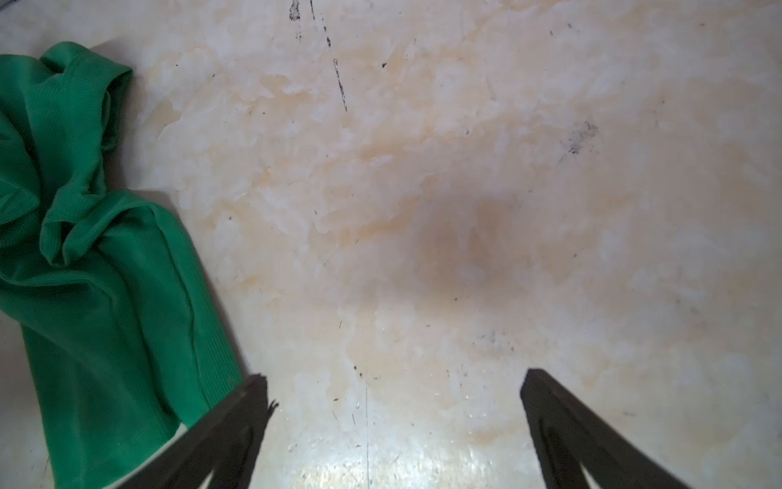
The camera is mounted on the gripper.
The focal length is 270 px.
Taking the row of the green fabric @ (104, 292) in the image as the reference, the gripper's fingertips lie below it.
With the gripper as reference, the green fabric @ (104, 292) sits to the left.
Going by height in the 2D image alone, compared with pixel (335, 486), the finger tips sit higher.
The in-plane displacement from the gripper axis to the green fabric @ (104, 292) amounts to 22 cm left and 4 cm down.
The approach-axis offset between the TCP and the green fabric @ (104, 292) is 11 cm.
